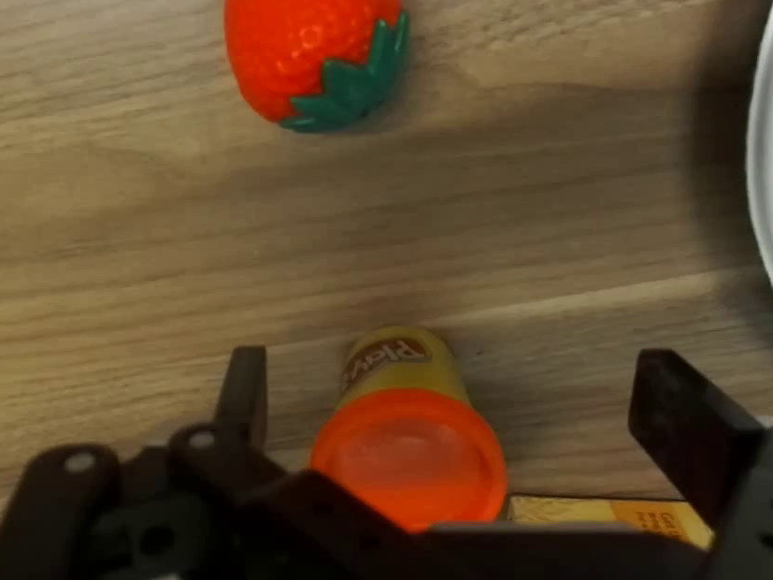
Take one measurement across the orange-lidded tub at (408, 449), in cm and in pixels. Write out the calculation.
Physical size ≈ 4.3 cm
Edges: (341, 401), (504, 462)
Apparent size = √((504 - 341)² + (462 - 401)²) = 174 px
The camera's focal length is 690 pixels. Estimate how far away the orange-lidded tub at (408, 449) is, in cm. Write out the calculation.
Depth = focal length · physical size / apparent size = 690 · 4.3 / 174 = 17.1 cm
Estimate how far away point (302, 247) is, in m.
0.212
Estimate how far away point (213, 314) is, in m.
0.225
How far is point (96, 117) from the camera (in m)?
0.201
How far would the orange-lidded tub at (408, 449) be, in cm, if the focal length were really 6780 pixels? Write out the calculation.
Depth = focal length · physical size / apparent size = 6780 · 4.3 / 174 = 167.6 cm
